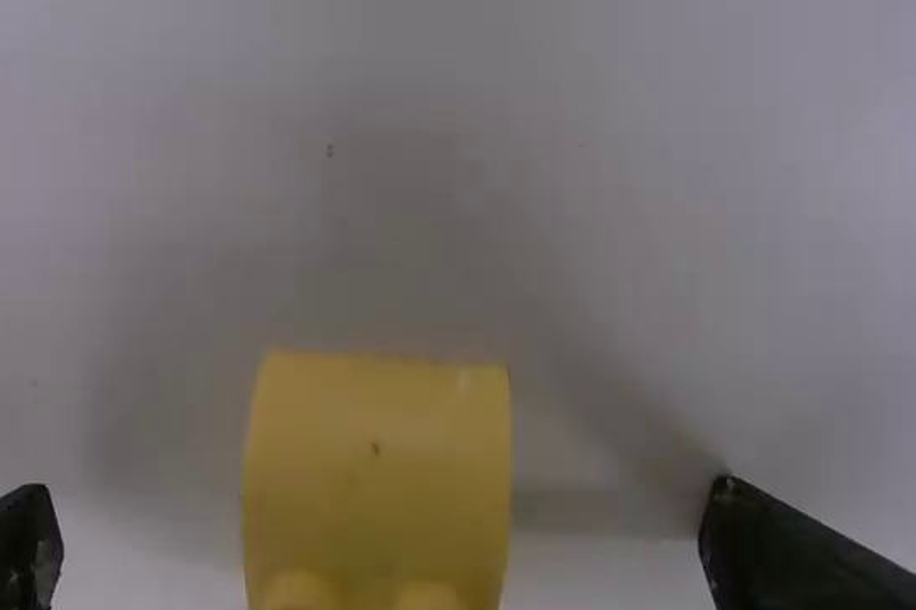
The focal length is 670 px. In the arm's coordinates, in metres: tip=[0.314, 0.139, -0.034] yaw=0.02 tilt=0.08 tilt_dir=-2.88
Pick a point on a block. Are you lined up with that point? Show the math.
Block: pixel (376, 490)
Spot straight below the gripper: (382, 519)
Error right in the picture ≈ 0.000 m
Error up in the picture ≈ 0.016 m
Picture right, in the arm's axes = (cos(yaw), sin(yaw)) = (cos(0.02), sin(0.02)) = (1.000, 0.020)
Picture up, in the arm's axes = (-sin(yaw), cos(yaw)) = (-0.020, 1.000)
Move = error right × picture right + error up × picture up = 0.000 × (1.000, 0.020) + 0.016 × (-0.020, 1.000) = (0.000, 0.016) m
Target = tip + move = (0.314, 0.139) + (0.000, 0.016) = (0.314, 0.155) m
Distance to move = √(0.000² + 0.016²) = 0.016 m
Lined up (within 0.02 m)? 0.016 < 0.02, so yes
